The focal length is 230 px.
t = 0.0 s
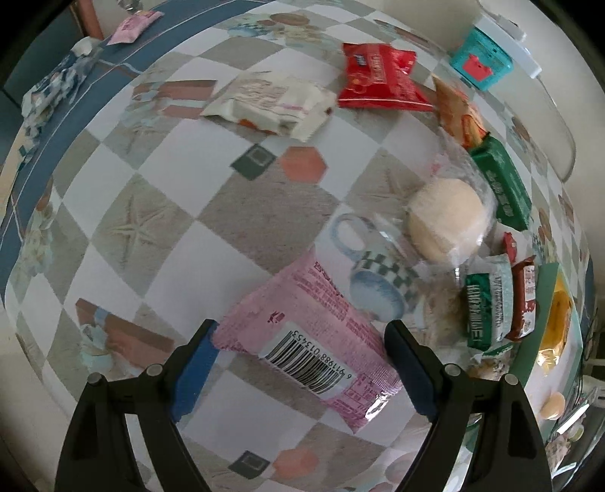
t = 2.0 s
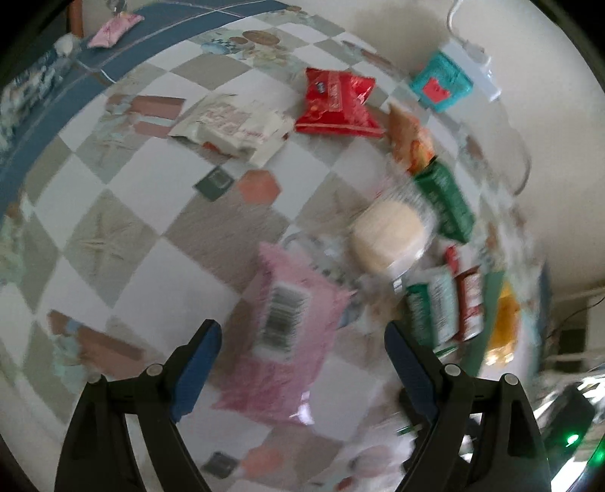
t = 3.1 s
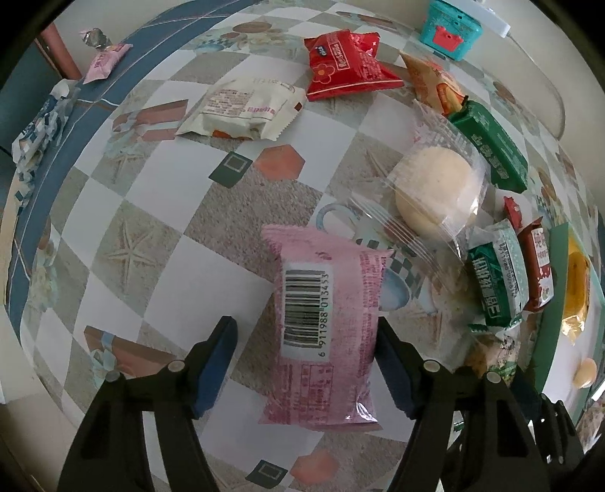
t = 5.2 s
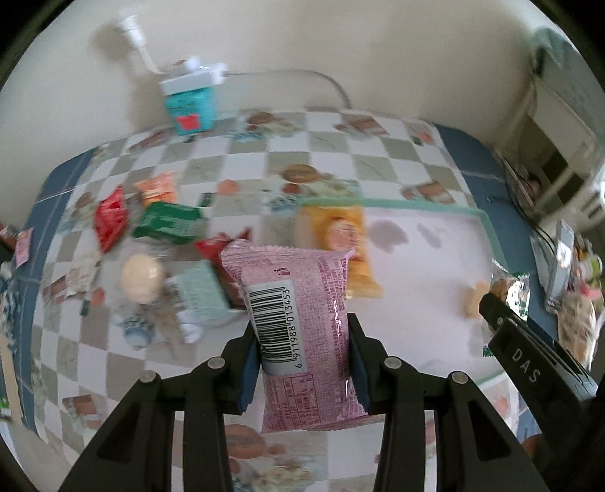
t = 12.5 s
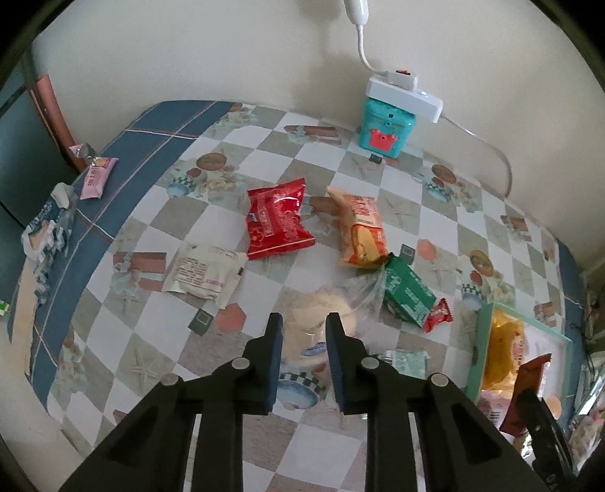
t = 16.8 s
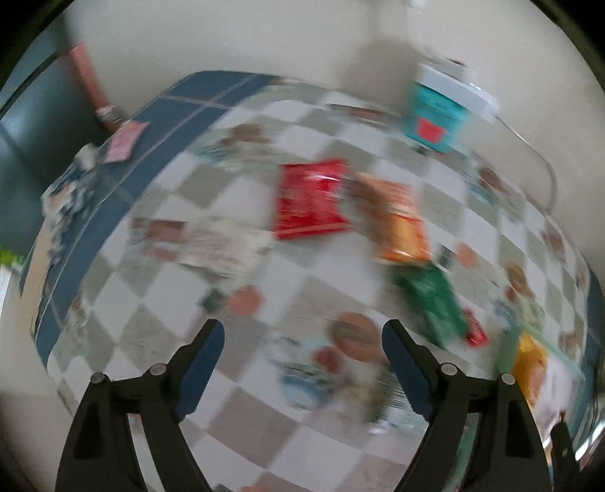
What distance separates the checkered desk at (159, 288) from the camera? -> 21.0 cm
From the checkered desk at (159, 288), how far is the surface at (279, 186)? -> 17.4 cm
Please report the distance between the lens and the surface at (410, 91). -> 27.7 cm
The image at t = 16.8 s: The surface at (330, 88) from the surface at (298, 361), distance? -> 43.6 cm
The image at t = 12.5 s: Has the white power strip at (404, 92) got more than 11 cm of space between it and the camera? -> Yep
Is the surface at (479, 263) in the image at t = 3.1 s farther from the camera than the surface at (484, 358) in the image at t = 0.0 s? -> Nope
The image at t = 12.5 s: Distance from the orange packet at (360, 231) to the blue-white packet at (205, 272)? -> 16.3 cm
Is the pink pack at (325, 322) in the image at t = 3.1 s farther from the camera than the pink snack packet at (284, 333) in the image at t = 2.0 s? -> Nope
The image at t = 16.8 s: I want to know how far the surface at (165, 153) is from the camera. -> 28.7 cm
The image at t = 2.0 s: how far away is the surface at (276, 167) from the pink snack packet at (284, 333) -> 12.1 cm
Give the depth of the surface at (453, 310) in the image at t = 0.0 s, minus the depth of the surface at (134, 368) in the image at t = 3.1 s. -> 2.9 cm
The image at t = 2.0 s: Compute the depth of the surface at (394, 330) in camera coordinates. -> 10.0 cm
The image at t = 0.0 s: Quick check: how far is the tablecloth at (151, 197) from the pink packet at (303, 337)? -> 12.8 cm
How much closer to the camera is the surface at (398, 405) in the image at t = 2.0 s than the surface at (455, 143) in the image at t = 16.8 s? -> 13.3 cm
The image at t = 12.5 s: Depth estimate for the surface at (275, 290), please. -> 23.6 cm
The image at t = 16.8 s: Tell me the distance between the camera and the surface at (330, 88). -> 34.2 cm
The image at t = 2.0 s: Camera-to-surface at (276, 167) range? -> 16.7 cm
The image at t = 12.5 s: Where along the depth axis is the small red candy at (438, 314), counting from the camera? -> 21.5 cm
